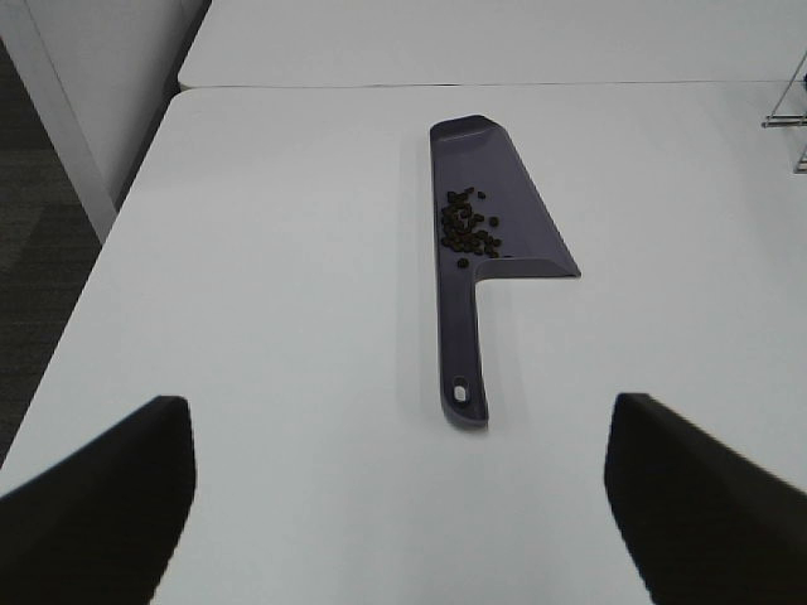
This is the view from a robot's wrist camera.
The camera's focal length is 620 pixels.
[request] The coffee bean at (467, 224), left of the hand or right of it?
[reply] Right.
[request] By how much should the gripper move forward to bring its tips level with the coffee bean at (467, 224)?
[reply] 421 mm.
